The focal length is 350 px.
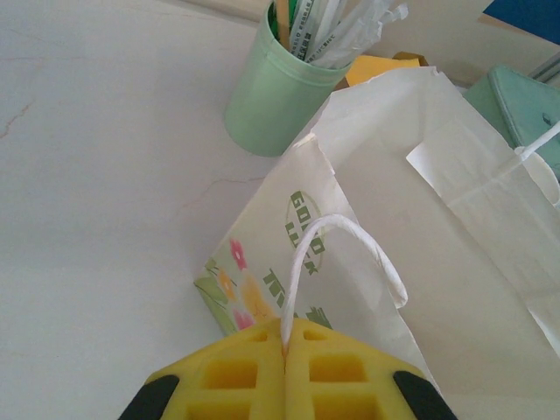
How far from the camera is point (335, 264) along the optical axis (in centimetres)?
13.6

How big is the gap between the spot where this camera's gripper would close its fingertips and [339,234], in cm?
5.1

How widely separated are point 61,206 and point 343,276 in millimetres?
310

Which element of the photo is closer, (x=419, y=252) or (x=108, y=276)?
(x=419, y=252)

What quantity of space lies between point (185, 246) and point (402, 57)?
0.514 m

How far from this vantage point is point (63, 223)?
0.326 metres

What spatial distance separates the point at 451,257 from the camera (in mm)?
227

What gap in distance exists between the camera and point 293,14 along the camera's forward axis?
33.4cm

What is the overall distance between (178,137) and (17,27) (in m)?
0.219

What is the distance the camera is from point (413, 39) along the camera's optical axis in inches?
26.30

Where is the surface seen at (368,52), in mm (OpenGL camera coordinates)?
(176, 313, -683)

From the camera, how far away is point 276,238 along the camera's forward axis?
174mm

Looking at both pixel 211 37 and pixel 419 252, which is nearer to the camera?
pixel 419 252

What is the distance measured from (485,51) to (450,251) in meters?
0.685

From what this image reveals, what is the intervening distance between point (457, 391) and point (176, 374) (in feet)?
0.797

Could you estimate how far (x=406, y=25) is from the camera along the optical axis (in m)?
0.637

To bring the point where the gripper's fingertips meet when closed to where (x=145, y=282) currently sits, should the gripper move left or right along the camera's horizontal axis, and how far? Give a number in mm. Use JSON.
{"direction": "left", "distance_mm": 133}

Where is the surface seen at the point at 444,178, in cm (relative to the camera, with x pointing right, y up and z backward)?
(10.2, 1.9, -21.2)

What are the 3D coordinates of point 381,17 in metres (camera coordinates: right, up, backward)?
(0.088, 0.167, -0.298)

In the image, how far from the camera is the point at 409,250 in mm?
251

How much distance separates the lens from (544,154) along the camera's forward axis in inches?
22.57

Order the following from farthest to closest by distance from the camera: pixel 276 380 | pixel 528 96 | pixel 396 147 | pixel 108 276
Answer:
pixel 528 96, pixel 108 276, pixel 396 147, pixel 276 380

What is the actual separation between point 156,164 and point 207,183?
61mm

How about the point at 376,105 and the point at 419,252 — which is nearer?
the point at 376,105

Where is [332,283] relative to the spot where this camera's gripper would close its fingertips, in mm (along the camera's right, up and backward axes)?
(20, 5, -45)

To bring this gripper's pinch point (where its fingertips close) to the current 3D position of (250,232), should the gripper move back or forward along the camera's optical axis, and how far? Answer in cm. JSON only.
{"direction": "forward", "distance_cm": 10.0}

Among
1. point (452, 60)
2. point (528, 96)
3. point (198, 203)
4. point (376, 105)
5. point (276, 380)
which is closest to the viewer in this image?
point (276, 380)
